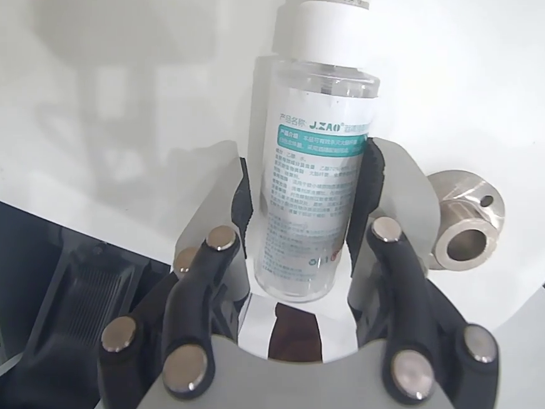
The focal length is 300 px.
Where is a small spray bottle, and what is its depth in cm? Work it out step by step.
Pixel: (321, 99)
Edges: (270, 96), (372, 114)
Apparent size = √((372 − 270)² + (114 − 96)²) = 104 px
Real size ≈ 3.7 cm
Distance = focal length × real size ÷ apparent size = 300 × 3.7 ÷ 104 = 10.7 cm
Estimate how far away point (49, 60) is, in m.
0.126
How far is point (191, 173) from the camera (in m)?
0.148
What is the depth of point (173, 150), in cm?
14.3
